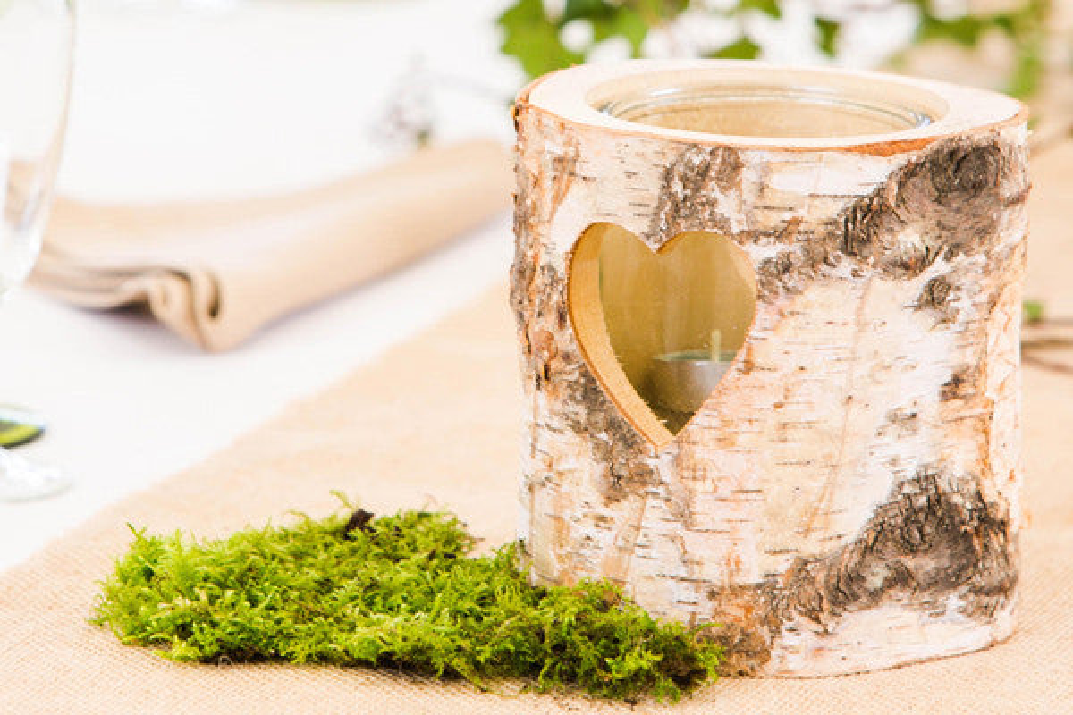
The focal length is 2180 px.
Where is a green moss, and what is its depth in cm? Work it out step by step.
Position in the image: (390, 608)
Opposite edges: (111, 576), (718, 651)
Span in the image = sqrt((718 - 111)^2 + (651 - 576)^2) = 612 px
Physical span ≈ 16.9 cm
Depth = focal length * physical span / span in the image = 2180 * 16.9 / 612 = 60.2 cm
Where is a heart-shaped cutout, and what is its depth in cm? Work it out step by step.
Position in the image: (660, 320)
Opposite edges: (632, 233), (671, 438)
Span in the image = sqrt((671 - 632)^2 + (438 - 233)^2) = 209 px
Physical span ≈ 6.1 cm
Depth = focal length * physical span / span in the image = 2180 * 6.1 / 209 = 63.6 cm
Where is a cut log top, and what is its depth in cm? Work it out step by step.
Position in the image: (760, 95)
Opposite edges: (521, 95), (1025, 117)
Span in the image = sqrt((1025 - 521)^2 + (117 - 95)^2) = 504 px
Physical span ≈ 14.5 cm
Depth = focal length * physical span / span in the image = 2180 * 14.5 / 504 = 62.7 cm
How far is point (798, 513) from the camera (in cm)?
58.2
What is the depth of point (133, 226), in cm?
97.0
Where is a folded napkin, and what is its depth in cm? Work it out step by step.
Position in the image: (269, 242)
Opposite edges: (36, 285), (508, 192)
Span in the image = sqrt((508 - 36)^2 + (285 - 192)^2) = 481 px
Physical span ≈ 20.8 cm
Depth = focal length * physical span / span in the image = 2180 * 20.8 / 481 = 94.3 cm
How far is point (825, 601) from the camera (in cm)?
58.9
